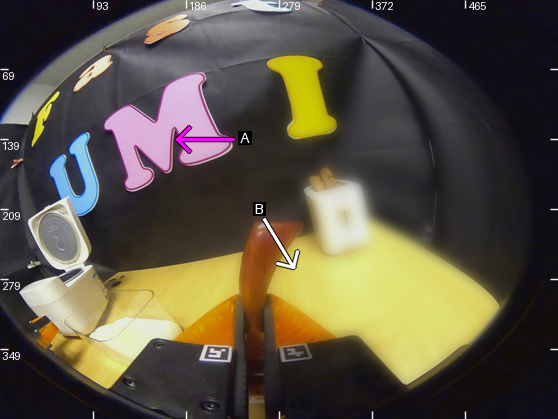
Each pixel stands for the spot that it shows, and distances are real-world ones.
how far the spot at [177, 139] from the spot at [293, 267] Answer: 47.5 cm.
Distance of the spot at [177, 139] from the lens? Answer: 40.9 cm.
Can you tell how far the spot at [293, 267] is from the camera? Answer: 42.2 cm.
